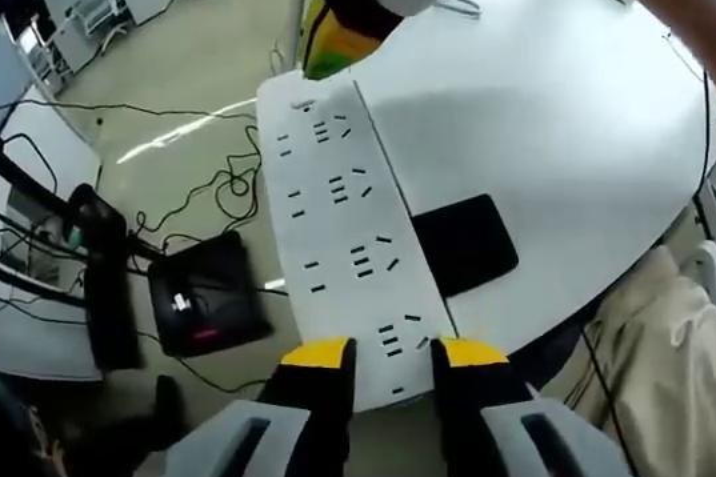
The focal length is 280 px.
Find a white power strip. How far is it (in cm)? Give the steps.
Location: (355, 268)
Opposite edges: (280, 262), (407, 212)
Apparent size = √((407 − 280)² + (262 − 212)²) = 136 px
Actual size ≈ 7.3 cm
Distance from the camera = focal length × actual size ÷ apparent size = 280 × 7.3 ÷ 136 = 15.0 cm
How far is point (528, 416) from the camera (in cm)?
5.3
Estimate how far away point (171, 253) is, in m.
0.842
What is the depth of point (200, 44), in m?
1.356
